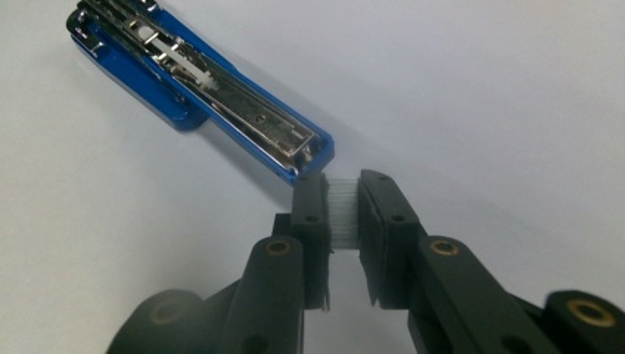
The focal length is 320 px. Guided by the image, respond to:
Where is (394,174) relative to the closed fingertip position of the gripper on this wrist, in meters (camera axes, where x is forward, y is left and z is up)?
(0.044, -0.031, 0.007)

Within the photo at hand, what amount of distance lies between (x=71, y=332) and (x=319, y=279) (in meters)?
0.139

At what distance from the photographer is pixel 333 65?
0.620 ft

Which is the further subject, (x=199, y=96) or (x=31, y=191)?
(x=31, y=191)

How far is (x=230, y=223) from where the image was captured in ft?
0.514

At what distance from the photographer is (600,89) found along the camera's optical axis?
0.528ft

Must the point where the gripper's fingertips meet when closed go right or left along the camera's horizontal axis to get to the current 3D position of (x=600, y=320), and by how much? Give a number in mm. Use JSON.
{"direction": "right", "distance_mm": 40}

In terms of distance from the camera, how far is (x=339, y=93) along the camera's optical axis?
0.180 m

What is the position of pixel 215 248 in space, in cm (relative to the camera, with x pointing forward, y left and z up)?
(15.2, 4.6, -3.4)

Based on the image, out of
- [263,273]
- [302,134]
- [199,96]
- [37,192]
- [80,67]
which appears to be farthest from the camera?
[80,67]

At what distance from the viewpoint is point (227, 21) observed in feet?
0.709

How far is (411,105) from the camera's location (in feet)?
0.562

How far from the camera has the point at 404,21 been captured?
196 mm

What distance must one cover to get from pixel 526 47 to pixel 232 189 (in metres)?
0.179

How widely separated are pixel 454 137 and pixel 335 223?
0.321ft

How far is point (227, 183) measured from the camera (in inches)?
6.52

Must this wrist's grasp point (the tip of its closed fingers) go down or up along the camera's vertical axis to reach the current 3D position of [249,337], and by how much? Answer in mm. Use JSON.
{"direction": "down", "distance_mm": 17}

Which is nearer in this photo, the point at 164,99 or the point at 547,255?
the point at 547,255

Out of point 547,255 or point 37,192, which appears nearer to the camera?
point 547,255

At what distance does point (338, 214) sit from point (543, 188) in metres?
0.109

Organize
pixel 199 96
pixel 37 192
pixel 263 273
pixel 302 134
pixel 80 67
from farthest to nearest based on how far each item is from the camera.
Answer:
pixel 80 67 > pixel 37 192 > pixel 199 96 > pixel 302 134 > pixel 263 273

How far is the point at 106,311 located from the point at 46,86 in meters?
0.162

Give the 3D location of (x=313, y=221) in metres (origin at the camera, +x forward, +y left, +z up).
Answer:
(0.075, 0.000, -0.011)

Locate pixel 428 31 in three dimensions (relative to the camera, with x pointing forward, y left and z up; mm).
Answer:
(191, -69, 87)

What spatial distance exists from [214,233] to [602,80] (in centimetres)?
21.1

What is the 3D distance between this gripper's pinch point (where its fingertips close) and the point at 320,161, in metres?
0.021

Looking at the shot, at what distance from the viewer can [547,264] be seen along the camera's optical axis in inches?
5.19
